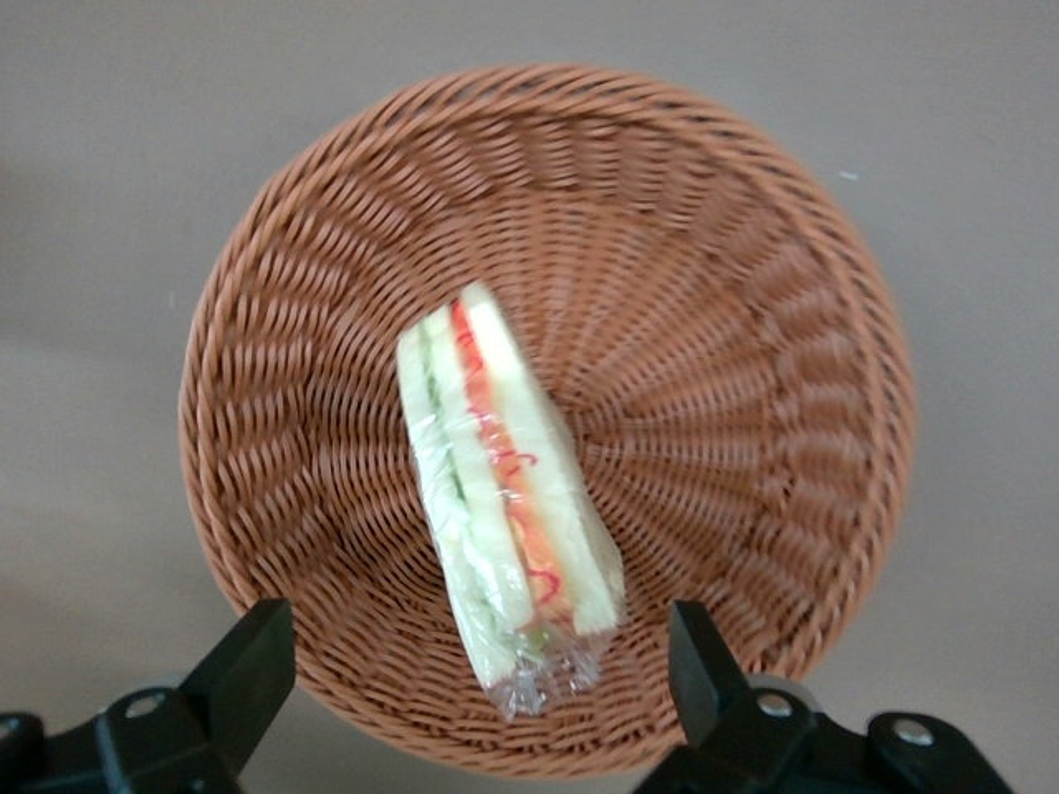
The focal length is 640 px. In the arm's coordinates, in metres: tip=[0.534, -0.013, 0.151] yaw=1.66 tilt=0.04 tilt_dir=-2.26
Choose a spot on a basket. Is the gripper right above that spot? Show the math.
Basket: pixel (700, 313)
Going straight down, the gripper lands at: (496, 565)
Error right in the picture ≈ 0.084 m
Error up in the picture ≈ 0.074 m
Picture right, in the arm's axes = (cos(yaw), sin(yaw)) = (cos(1.66), sin(1.66)) = (-0.089, 0.996)
Picture up, in the arm's axes = (-sin(yaw), cos(yaw)) = (-0.996, -0.089)
Move = error right × picture right + error up × picture up = 0.084 × (-0.089, 0.996) + 0.074 × (-0.996, -0.089) = (-0.081, 0.077) m
Goal = tip + move = (0.534, -0.013) + (-0.081, 0.077) = (0.453, 0.064) m
Distance to move = √((-0.081)² + 0.077²) = 0.112 m
Lined up (within 0.02 m)? 0.112 ≥ 0.02, so no
